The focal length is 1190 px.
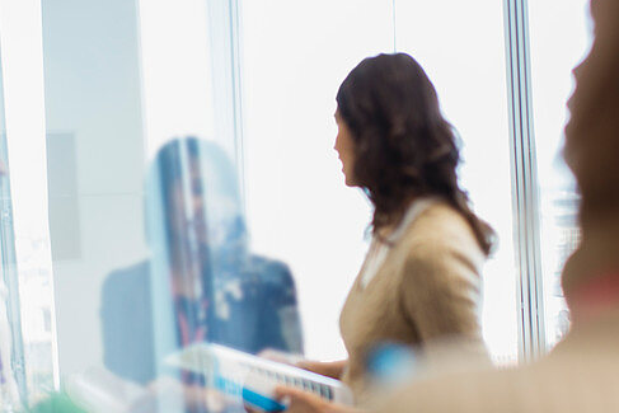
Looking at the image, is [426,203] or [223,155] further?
[223,155]

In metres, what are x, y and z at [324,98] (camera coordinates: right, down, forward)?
(0.07, -0.52, 5.77)

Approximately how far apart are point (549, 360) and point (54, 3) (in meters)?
2.89

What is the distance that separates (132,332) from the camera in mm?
3705

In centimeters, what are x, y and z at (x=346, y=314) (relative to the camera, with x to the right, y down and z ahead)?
(7, 22, 243)

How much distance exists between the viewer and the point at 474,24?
5.91 meters

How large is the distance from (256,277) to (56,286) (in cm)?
177

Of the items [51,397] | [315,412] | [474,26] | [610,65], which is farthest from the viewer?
[474,26]

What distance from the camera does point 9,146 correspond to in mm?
3121

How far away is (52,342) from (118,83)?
0.87m

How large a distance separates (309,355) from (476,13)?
186cm

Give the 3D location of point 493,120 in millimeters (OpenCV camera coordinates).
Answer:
(907, -426, 5927)

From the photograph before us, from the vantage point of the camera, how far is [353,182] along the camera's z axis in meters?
2.52

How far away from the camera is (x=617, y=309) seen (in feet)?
2.05

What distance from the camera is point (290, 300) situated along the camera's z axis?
5523mm

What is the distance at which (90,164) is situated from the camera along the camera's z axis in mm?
3485

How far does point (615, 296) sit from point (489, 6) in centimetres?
540

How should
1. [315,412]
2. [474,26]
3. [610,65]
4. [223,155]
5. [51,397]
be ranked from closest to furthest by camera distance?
[610,65] < [315,412] < [51,397] < [223,155] < [474,26]

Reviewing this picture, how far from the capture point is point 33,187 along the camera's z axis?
10.5ft

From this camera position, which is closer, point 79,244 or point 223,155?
point 79,244

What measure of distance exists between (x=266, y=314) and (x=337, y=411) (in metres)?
2.76

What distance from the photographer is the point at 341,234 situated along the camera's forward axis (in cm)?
582

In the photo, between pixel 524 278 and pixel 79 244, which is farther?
pixel 524 278
